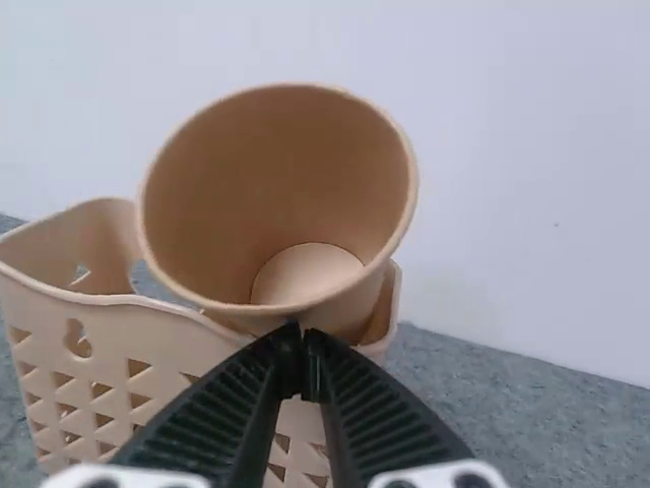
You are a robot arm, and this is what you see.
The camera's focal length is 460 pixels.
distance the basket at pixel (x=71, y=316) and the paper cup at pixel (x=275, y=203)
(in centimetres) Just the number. 8.1
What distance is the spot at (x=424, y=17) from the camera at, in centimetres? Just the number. 35.3
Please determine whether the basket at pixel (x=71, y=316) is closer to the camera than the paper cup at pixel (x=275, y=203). Yes
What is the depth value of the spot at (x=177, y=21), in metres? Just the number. 0.402
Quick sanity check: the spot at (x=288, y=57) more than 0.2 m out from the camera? Yes
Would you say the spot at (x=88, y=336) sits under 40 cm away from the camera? Yes
